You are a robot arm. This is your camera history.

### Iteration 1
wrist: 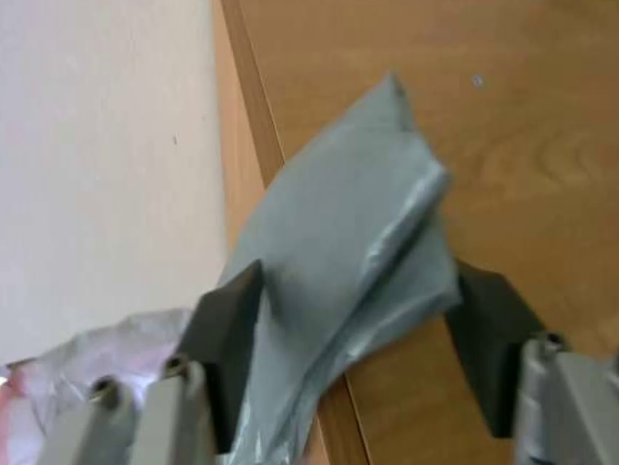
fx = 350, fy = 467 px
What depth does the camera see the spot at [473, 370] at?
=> 98 mm.
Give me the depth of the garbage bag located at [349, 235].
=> 110 mm.
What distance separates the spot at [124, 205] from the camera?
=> 435 mm.
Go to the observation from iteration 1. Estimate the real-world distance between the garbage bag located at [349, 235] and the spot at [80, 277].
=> 487 mm.
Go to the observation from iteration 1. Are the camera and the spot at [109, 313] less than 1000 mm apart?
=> Yes.

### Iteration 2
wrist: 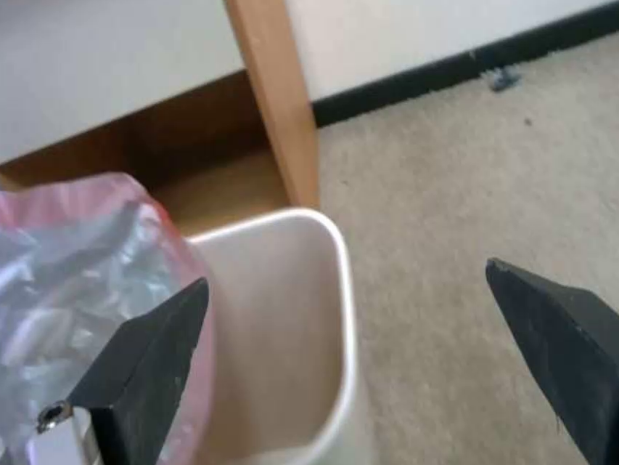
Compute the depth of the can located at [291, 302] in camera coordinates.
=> 333 mm.

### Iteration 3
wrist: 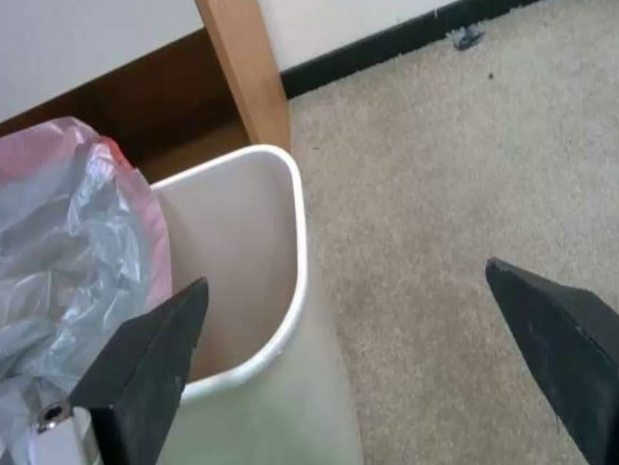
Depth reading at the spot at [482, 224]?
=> 538 mm.
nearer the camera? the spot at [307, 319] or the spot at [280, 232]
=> The spot at [307, 319].
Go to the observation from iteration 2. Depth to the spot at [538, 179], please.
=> 596 mm.

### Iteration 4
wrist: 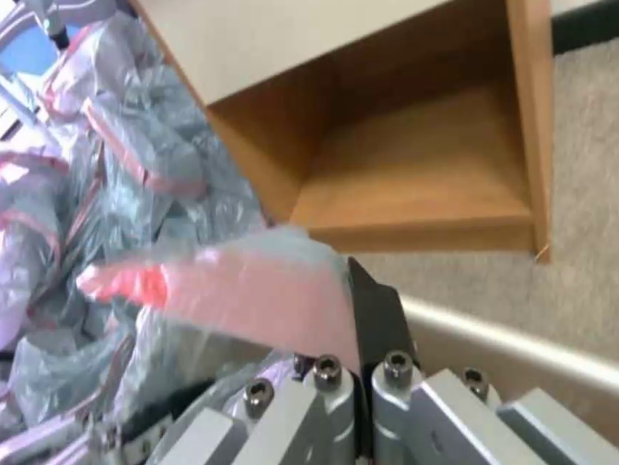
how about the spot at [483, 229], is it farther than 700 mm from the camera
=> No.
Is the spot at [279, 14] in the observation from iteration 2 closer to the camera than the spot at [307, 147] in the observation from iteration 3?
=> Yes.
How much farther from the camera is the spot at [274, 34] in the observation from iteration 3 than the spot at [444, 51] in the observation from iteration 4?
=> 162 mm.
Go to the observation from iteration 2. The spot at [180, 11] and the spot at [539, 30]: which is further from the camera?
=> The spot at [539, 30].
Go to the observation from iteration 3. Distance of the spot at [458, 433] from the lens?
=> 406 mm.
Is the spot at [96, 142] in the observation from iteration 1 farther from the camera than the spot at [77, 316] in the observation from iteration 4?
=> No.
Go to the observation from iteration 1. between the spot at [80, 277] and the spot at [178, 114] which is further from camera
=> The spot at [80, 277].
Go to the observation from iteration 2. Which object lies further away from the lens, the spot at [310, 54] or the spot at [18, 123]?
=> The spot at [310, 54].
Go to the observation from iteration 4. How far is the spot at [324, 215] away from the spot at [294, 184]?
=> 93 mm.
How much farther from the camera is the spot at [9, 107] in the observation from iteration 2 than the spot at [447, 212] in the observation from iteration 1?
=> 281 mm.
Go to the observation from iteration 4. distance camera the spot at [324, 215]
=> 590 mm.
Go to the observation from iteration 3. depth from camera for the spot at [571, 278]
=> 460 mm.
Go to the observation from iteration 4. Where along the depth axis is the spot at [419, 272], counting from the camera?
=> 518 mm.
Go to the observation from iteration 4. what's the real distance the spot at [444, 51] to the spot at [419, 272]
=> 322 mm.
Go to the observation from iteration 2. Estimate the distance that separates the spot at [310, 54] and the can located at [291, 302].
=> 565 mm.
